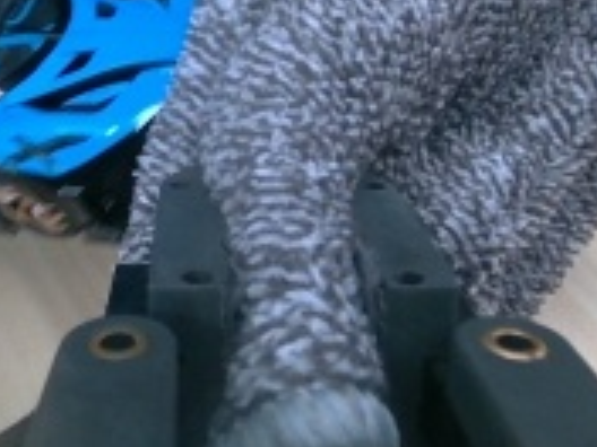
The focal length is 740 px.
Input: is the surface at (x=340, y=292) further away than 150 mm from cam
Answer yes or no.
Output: No
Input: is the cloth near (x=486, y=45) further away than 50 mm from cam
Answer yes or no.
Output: Yes
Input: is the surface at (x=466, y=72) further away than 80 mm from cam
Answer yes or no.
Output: Yes
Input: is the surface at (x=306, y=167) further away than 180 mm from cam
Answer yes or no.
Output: No
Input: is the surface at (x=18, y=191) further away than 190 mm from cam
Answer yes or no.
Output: No
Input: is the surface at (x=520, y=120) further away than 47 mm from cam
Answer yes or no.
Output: Yes
